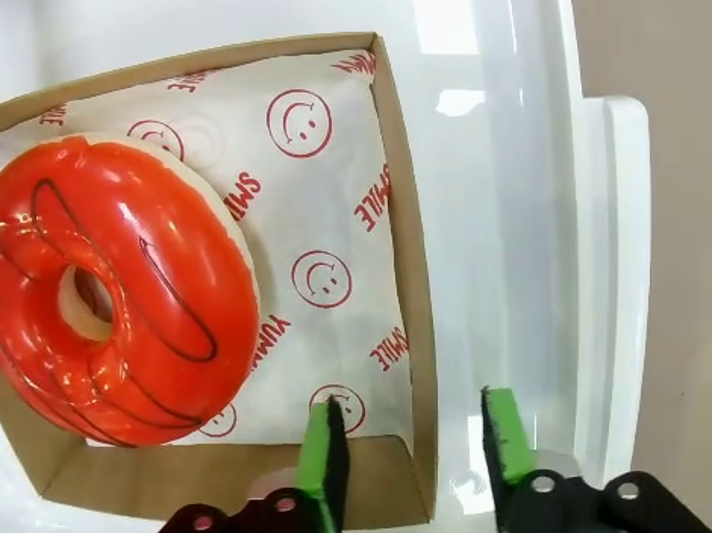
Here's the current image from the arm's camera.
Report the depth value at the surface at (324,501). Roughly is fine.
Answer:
Roughly 111 mm from the viewpoint.
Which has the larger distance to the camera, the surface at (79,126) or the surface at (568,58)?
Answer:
The surface at (79,126), I'd say.
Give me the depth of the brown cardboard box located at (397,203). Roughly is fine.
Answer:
136 mm or so.
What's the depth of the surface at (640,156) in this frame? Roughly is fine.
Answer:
About 115 mm from the camera.
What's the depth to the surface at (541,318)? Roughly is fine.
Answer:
Maybe 148 mm.
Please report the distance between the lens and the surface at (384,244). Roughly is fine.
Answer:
Maybe 146 mm.
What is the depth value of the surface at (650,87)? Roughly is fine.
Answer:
The surface at (650,87) sits about 135 mm away.
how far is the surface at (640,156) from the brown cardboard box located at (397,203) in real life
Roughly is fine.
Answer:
Roughly 61 mm in a straight line.
